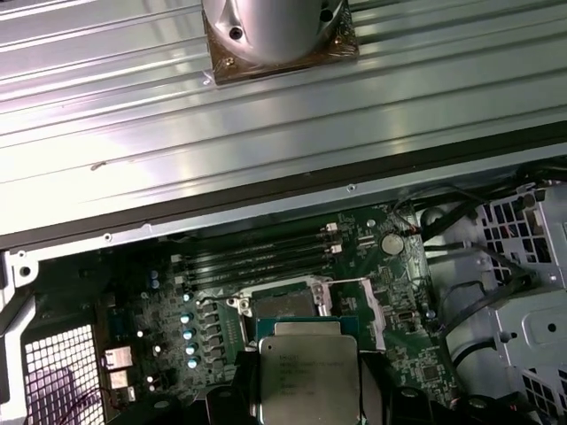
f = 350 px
Q: From the camera, how far is pixel (392, 248)? Report lengths in inches. Tell me briefly.
A: Pixel (392, 248) is at a depth of 13.0 inches.
Q: Seen from the camera, which is farther off, pixel (420, 96) or pixel (493, 229)? Tell me briefly.
A: Comparing pixel (420, 96) with pixel (493, 229), the object at greater depth is pixel (420, 96).
Q: Please report the distance between the lens and pixel (161, 356). Report lengths in inches. Tell me briefly.
A: The z-distance from the camera to pixel (161, 356) is 13.0 inches.
Q: Based on this photo, what's the distance between pixel (161, 356) and pixel (276, 14)? Report lengths in inches. Tell me briefly.
A: The Euclidean distance from pixel (161, 356) to pixel (276, 14) measures 13.2 inches.
Q: Work out how far pixel (166, 160) is from the camera's viewpoint. Report lengths in inches. Tell me briefly.
A: The camera sees pixel (166, 160) at a depth of 15.0 inches.
Q: what's the real distance pixel (420, 96) to pixel (493, 229)
Report lengths in inches. Tell me briefly.
A: The straight-line distance between pixel (420, 96) and pixel (493, 229) is 6.3 inches.
